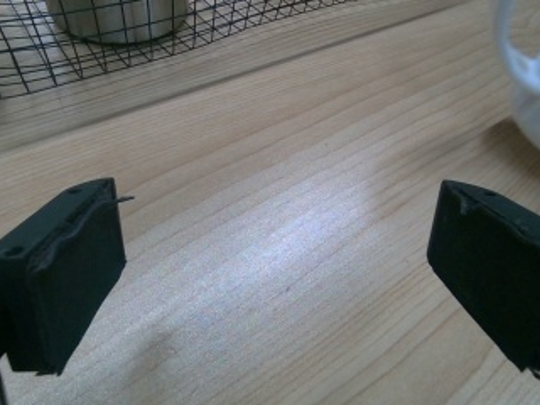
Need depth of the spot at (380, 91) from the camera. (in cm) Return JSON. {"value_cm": 22.9}
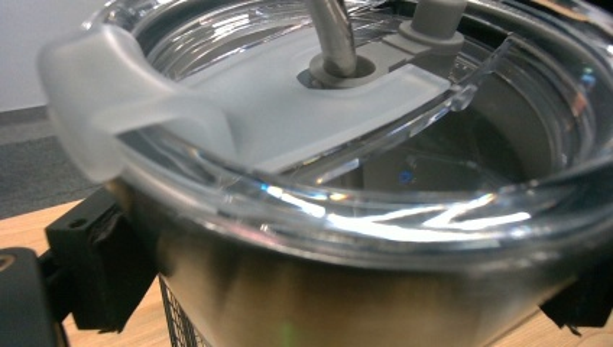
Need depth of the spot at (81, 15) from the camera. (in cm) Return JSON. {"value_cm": 126.0}
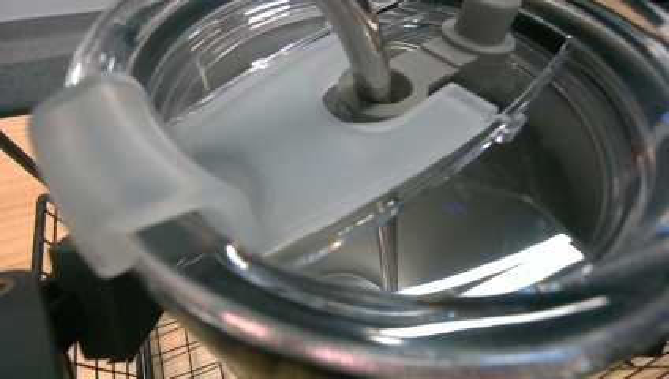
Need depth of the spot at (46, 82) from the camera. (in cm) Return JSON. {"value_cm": 116.1}
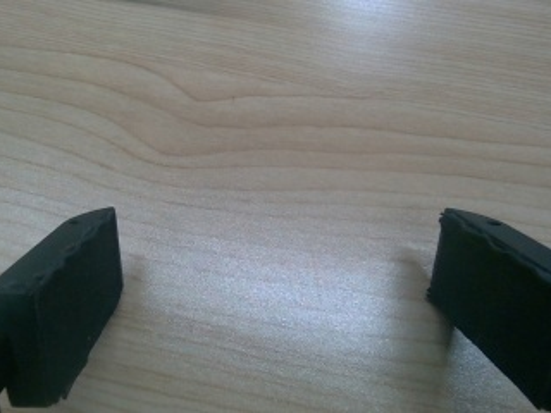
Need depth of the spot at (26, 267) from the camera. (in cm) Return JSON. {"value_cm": 5.9}
